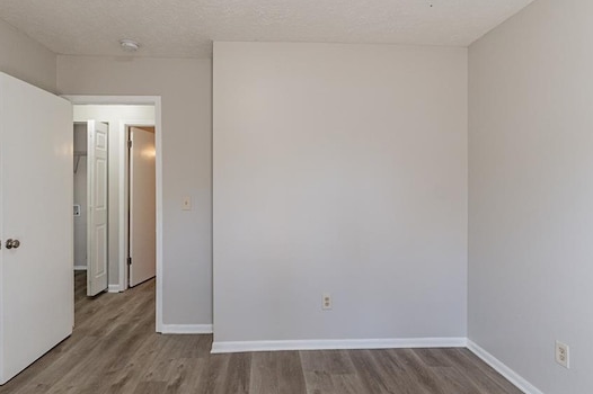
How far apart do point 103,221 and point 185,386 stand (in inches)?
105

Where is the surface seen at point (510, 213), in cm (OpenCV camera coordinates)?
(141, 11, 235)

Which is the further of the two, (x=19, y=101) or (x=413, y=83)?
(x=413, y=83)

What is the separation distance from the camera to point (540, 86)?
6.85ft

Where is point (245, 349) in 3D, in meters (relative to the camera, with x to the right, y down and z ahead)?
(-0.40, 1.17, 2.64)

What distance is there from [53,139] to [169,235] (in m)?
1.18

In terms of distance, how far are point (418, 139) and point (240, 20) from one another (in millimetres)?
1604

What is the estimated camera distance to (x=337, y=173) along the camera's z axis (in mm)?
2701

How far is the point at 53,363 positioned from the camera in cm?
240

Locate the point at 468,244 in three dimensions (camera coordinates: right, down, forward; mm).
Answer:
(1359, 378, 2806)

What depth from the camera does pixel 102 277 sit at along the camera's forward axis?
13.1ft

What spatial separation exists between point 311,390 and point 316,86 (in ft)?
6.98

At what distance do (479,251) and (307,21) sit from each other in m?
2.10

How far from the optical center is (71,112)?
2.80m

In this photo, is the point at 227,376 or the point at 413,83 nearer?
the point at 227,376

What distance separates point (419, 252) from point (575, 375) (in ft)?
3.70

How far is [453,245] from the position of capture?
2808 millimetres

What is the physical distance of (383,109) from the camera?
2732 mm

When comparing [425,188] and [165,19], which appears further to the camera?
[425,188]

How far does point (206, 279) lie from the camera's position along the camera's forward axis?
303 centimetres

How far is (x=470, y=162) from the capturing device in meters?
2.77
